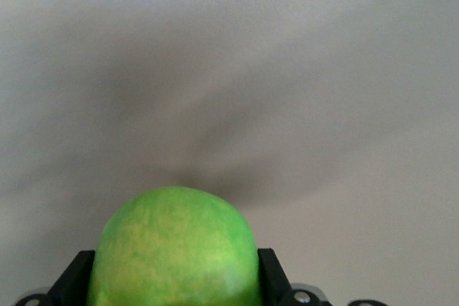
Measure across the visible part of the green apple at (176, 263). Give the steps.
True span ≈ 7.0 cm
Edge pixels: (94, 263), (257, 263)
Span in the image = 257 - 94 = 163 px
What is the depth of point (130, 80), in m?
0.182
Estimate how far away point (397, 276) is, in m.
0.280
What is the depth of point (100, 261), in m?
0.135
